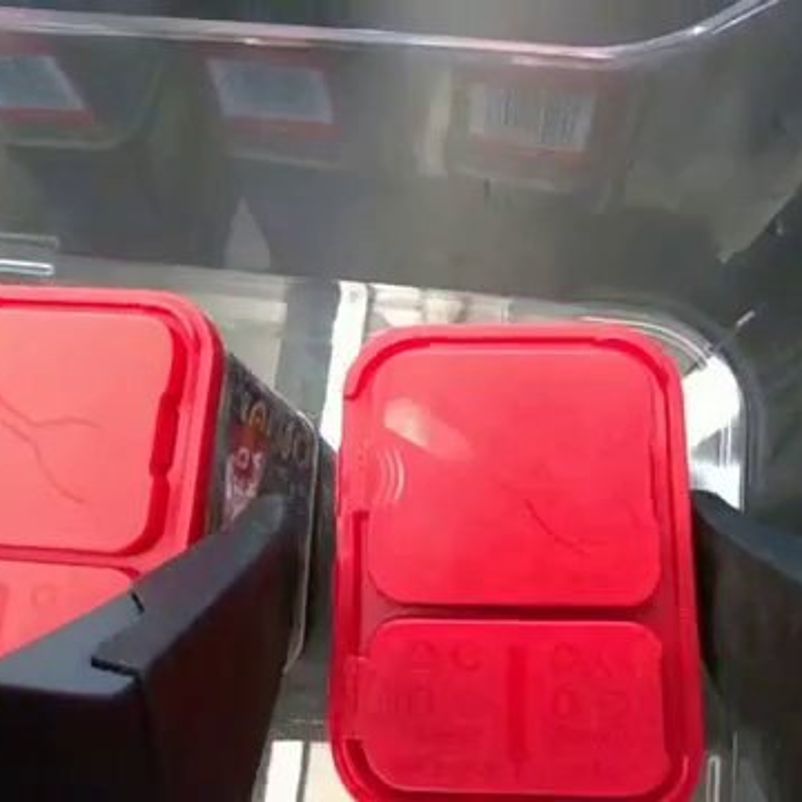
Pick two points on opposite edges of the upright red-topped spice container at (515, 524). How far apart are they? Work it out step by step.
Real span ≈ 4.7 cm
Edges: (337, 562), (693, 562)
Span in pixels = 693 - 337 = 356 px
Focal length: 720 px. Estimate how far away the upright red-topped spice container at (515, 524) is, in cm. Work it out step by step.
Distance from the camera = focal length * real span / span in pixels = 720 * 4.7 / 356 = 9.5 cm
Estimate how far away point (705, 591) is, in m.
0.10
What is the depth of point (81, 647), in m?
0.06
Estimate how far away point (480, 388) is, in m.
0.10
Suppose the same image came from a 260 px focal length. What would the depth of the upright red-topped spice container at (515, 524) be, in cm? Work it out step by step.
Distance from the camera = focal length * real span / span in pixels = 260 * 4.7 / 356 = 3.4 cm
